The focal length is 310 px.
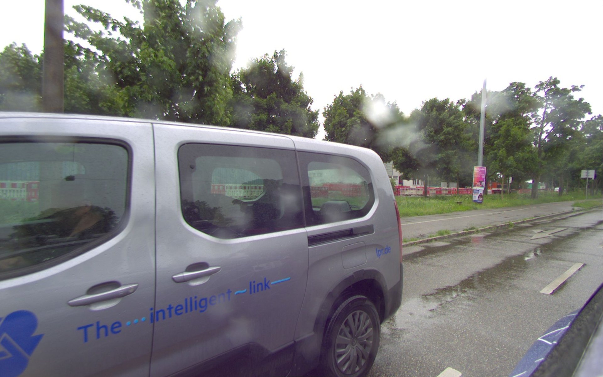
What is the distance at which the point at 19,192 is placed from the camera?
1126 millimetres

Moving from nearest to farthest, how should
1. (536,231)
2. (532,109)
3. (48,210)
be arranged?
(48,210) < (536,231) < (532,109)

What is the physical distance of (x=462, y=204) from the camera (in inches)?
785

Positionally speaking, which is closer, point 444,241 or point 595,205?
point 444,241

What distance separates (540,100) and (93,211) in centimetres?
3890

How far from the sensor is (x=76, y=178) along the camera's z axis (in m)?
1.29

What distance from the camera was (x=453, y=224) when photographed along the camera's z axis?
1185 cm

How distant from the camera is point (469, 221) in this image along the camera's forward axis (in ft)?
43.7

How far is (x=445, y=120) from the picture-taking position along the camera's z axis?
99.2ft

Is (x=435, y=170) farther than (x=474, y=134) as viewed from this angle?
No

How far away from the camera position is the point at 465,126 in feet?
104

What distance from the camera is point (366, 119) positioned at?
12.7m

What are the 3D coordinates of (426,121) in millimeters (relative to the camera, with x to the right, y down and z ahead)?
(13384, -6308, 32231)

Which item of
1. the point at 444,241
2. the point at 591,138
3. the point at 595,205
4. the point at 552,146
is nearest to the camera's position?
the point at 444,241

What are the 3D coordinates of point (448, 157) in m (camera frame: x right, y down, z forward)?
(14.40, -2.49, 29.76)

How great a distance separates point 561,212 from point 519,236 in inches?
516

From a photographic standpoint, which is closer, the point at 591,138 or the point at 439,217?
the point at 439,217

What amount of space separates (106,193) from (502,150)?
2976 centimetres

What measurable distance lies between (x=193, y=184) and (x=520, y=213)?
20.8m

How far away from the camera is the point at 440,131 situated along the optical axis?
102 feet

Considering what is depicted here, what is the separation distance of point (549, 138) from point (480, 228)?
29034 mm

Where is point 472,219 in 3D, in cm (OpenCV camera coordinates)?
(765, 146, 1363)

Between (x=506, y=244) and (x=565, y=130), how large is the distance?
108 ft
